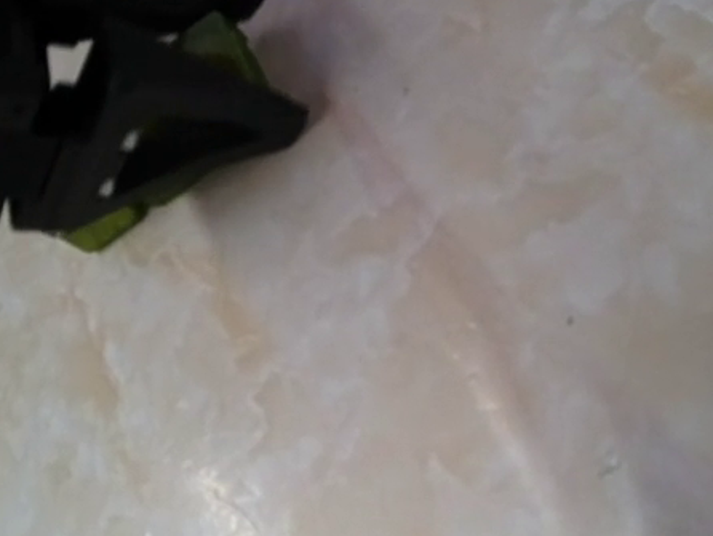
How long would a straight line from the spot at pixel (141,484) to the spot at pixel (117,168) be (cm)? No need to be exact. Just the number.
Answer:
9
what's the real distance the spot at pixel (162,167) to the spot at pixel (656,157)
Give it in cm. No need to be exact. Just the number.
Answer:
14
depth from camera for the spot at pixel (141,484)
Give it in cm. No need to be exact. Just the number.
Answer:
23
Where along the depth axis is the spot at pixel (231,226), counting from the camera (cm)? No need to be exact. Just the number.
Answer:
25
Is the camera closer to the spot at pixel (288,456) than to the spot at pixel (176,252)? True or false?
Answer:
true
